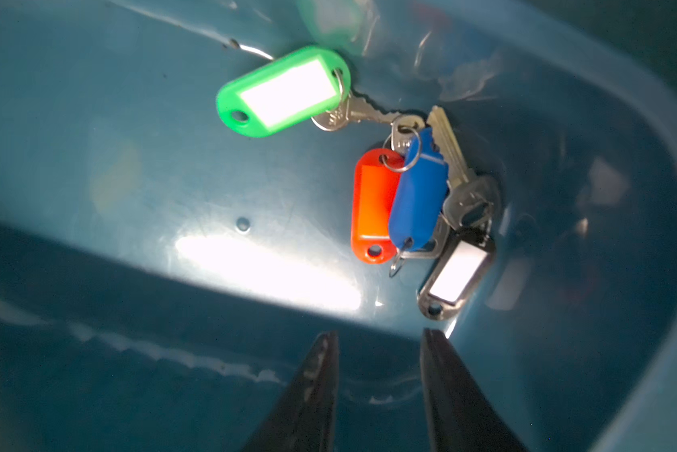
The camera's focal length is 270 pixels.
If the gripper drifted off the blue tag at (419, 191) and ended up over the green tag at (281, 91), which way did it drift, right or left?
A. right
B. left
B. left

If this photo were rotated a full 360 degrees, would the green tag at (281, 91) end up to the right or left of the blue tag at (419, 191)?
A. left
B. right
A. left

